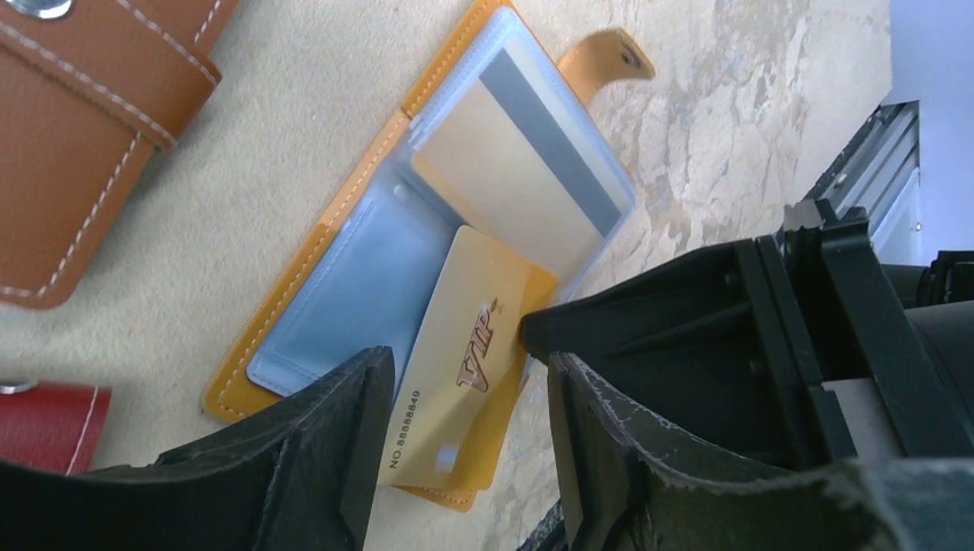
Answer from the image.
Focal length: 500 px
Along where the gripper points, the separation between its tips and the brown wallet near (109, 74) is 1.0 cm.
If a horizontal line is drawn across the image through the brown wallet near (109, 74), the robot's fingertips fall below it.
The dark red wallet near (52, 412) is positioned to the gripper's left.
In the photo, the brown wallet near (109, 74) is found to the left of the gripper.
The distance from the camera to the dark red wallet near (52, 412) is 9.7 cm.
